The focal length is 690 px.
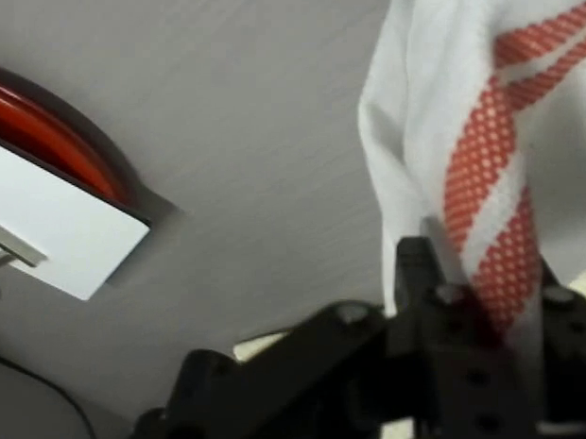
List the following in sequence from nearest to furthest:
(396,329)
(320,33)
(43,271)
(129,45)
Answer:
(396,329), (320,33), (129,45), (43,271)

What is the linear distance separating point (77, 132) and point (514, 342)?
52.7 centimetres

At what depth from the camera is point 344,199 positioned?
0.57 metres

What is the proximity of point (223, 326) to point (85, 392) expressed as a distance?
1.437ft

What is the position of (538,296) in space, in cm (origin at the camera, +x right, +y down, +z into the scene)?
(4.4, 1.4, 12.4)

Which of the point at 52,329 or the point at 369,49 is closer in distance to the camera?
the point at 369,49

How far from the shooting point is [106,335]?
3.071ft

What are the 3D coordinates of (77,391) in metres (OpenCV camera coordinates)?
(-0.346, 0.277, 1.159)

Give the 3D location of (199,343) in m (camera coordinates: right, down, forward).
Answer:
(-0.114, 0.153, 0.874)

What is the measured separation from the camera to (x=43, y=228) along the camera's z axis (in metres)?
0.65

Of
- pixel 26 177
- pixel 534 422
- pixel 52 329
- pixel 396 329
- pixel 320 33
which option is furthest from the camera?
pixel 52 329

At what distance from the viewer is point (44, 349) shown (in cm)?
103.6

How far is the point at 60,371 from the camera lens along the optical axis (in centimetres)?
109.6

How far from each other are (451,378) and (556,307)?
0.04 meters

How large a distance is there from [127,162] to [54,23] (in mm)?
144

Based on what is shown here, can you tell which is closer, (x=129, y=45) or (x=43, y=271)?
(x=129, y=45)

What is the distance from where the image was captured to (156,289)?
2.597ft

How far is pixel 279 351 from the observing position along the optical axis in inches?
4.40

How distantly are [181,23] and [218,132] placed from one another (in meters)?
0.10

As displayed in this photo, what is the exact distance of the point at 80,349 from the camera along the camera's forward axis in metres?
1.00

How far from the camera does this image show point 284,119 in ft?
1.68

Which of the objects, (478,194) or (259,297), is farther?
(259,297)

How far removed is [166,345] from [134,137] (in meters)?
0.40
